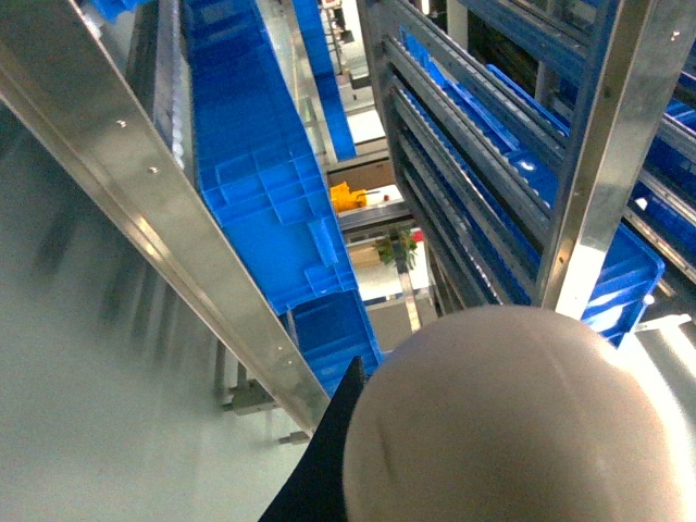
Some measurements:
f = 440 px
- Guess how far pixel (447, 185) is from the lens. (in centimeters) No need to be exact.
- 136 centimetres
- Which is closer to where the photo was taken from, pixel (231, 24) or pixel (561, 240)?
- pixel (561, 240)
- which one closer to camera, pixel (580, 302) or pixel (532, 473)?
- pixel (532, 473)
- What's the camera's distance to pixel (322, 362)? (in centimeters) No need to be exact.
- 95 centimetres
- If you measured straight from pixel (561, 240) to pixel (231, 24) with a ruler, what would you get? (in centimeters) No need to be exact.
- 79 centimetres
